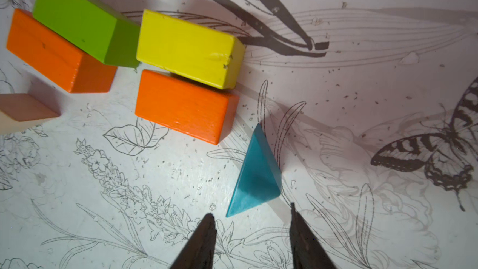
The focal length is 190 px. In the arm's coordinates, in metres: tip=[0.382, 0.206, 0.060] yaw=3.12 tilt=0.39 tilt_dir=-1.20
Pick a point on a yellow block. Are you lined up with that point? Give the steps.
Yellow block: pixel (200, 53)
Spot straight below the gripper: (257, 201)
Error right in the image ~ -0.037 m
Error up in the image ~ 0.086 m
Image right, in the arm's axes = (cos(yaw), sin(yaw)) = (cos(3.12), sin(3.12)) = (-1.000, 0.022)
Image up, in the arm's axes = (-sin(yaw), cos(yaw)) = (-0.022, -1.000)
Move = error right * image right + error up * image up = -0.037 * (-1.000, 0.022) + 0.086 * (-0.022, -1.000) = (0.035, -0.087) m
New position = tip + move = (0.382, 0.206) + (0.035, -0.087) = (0.417, 0.119) m
Distance to move = sqrt(0.035**2 + (-0.087)**2) = 0.094 m
Lined up (within 0.02 m)? 0.094 >= 0.02, so no
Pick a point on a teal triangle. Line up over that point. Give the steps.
Teal triangle: pixel (258, 184)
Spot straight below the gripper: (257, 201)
Error right in the image ~ 0.000 m
Error up in the image ~ 0.011 m
Image right, in the arm's axes = (cos(yaw), sin(yaw)) = (cos(3.12), sin(3.12)) = (-1.000, 0.022)
Image up, in the arm's axes = (-sin(yaw), cos(yaw)) = (-0.022, -1.000)
Move = error right * image right + error up * image up = 0.000 * (-1.000, 0.022) + 0.011 * (-0.022, -1.000) = (0.000, -0.011) m
New position = tip + move = (0.382, 0.206) + (0.000, -0.011) = (0.382, 0.195) m
Distance to move = sqrt(0.000**2 + (-0.011)**2) = 0.011 m
Lined up to begin with (within 0.02 m)? 0.011 < 0.02, so yes
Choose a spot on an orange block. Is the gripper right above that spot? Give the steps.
Orange block: pixel (67, 65)
Spot straight below the gripper: (257, 201)
Error right in the image ~ -0.133 m
Error up in the image ~ 0.080 m
Image right, in the arm's axes = (cos(yaw), sin(yaw)) = (cos(3.12), sin(3.12)) = (-1.000, 0.022)
Image up, in the arm's axes = (-sin(yaw), cos(yaw)) = (-0.022, -1.000)
Move = error right * image right + error up * image up = -0.133 * (-1.000, 0.022) + 0.080 * (-0.022, -1.000) = (0.131, -0.083) m
New position = tip + move = (0.382, 0.206) + (0.131, -0.083) = (0.513, 0.123) m
Distance to move = sqrt(0.131**2 + (-0.083)**2) = 0.155 m
Lined up (within 0.02 m)? 0.155 >= 0.02, so no
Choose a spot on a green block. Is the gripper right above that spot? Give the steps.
Green block: pixel (85, 21)
Spot straight below the gripper: (257, 201)
Error right in the image ~ -0.114 m
Error up in the image ~ 0.106 m
Image right, in the arm's axes = (cos(yaw), sin(yaw)) = (cos(3.12), sin(3.12)) = (-1.000, 0.022)
Image up, in the arm's axes = (-sin(yaw), cos(yaw)) = (-0.022, -1.000)
Move = error right * image right + error up * image up = -0.114 * (-1.000, 0.022) + 0.106 * (-0.022, -1.000) = (0.112, -0.109) m
New position = tip + move = (0.382, 0.206) + (0.112, -0.109) = (0.494, 0.097) m
Distance to move = sqrt(0.112**2 + (-0.109)**2) = 0.156 m
Lined up (within 0.02 m)? 0.156 >= 0.02, so no
